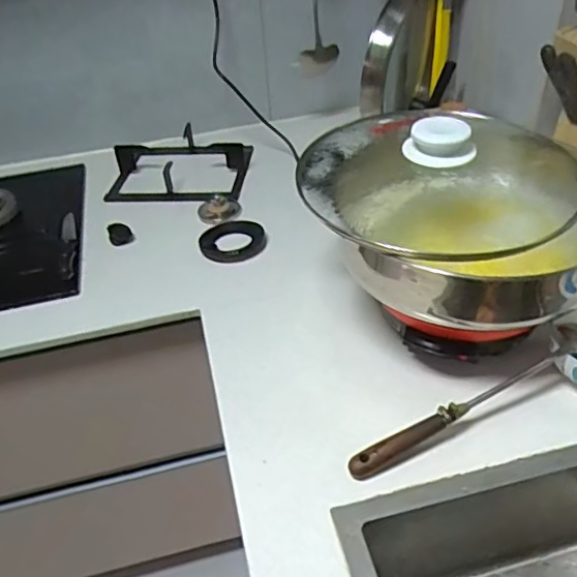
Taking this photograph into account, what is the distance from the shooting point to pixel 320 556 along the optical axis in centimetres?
57.2

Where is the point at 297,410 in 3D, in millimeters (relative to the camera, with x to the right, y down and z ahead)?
(11, 150, 716)

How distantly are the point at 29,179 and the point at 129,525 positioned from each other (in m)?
0.822

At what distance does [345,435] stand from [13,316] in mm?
541

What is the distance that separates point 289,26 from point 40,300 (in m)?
0.782

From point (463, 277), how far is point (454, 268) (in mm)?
15

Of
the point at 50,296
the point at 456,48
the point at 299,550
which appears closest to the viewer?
the point at 299,550

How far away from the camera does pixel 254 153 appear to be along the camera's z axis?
1233 mm

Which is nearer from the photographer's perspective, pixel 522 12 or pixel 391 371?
pixel 391 371

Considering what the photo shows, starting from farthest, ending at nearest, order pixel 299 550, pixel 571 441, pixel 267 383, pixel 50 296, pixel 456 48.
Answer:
pixel 456 48, pixel 50 296, pixel 267 383, pixel 571 441, pixel 299 550

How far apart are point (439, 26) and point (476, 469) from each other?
2.849 ft

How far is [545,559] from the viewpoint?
749mm

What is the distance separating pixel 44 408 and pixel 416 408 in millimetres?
640

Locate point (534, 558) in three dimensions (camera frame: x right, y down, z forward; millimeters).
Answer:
(318, 350, 752)

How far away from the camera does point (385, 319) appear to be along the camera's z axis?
812 millimetres

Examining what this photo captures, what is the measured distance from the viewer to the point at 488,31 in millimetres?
1147

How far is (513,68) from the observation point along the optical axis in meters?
1.156

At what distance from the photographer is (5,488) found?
1.115m

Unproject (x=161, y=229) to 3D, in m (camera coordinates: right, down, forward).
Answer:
(-0.224, -0.105, 1.026)

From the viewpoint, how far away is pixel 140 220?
1.057 metres

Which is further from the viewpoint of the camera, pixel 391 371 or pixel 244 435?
pixel 391 371

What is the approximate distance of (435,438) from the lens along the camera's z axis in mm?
661

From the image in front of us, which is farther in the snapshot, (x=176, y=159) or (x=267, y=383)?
(x=176, y=159)
